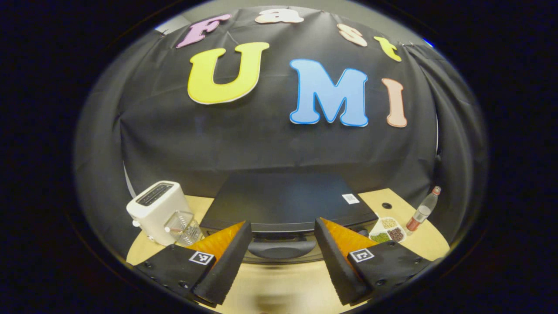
> dist the black electric oven seen at (283, 198) to pixel (248, 133)? Reply in plain English.
approx 31cm
> Camera-to-black electric oven seen at (283, 198) range? Reply in plain English.
About 29cm from the camera.
> Compare the depth of pixel (190, 72) and pixel (360, 163); which is closer to the camera? Reply in plain English.
I'd say pixel (190, 72).
> I need to know: is pixel (338, 248) nearer the camera than pixel (248, 133) is? Write 1 for yes and 0 for no.
1
> Determine whether pixel (273, 151) is positioned at a distance of less than 30cm from the camera. Write 1 for yes and 0 for no.
0
> For this image, determine the depth of pixel (263, 71). Reply in plain English.
Roughly 41cm.
> How far from the camera would you say pixel (183, 149) is? Reply in plain English.
That's 48cm.
